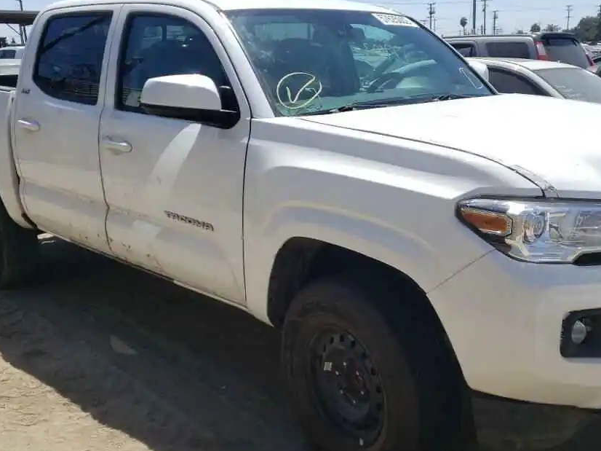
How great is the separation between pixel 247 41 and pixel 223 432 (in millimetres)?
1820

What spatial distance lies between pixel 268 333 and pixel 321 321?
1836mm

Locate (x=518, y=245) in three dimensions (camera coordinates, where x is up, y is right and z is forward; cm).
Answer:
(-6, 70, 239)

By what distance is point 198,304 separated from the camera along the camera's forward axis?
208 inches

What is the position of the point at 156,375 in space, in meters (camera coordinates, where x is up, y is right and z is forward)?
(-0.83, -0.79, 4.24)

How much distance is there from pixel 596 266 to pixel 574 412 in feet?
1.74

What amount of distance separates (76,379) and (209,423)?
0.96 metres

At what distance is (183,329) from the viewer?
4.87 m

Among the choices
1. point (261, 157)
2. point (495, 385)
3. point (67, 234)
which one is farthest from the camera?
point (67, 234)

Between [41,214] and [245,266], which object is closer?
[245,266]

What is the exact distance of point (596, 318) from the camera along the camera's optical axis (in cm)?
240

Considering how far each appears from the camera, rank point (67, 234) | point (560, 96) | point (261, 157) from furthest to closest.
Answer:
point (560, 96) > point (67, 234) > point (261, 157)

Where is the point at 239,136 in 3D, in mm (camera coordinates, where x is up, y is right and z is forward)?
(381, -259, 3312)

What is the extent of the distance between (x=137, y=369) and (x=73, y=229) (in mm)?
923

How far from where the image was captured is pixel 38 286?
5.76 meters

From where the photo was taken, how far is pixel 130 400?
157 inches

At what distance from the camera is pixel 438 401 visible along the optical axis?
2696 mm

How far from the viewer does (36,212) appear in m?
4.88

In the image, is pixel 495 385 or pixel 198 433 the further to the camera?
pixel 198 433

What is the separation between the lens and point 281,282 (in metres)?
3.27

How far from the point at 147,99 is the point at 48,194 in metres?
1.65

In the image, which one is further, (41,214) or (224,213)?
(41,214)

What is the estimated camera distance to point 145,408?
389 cm
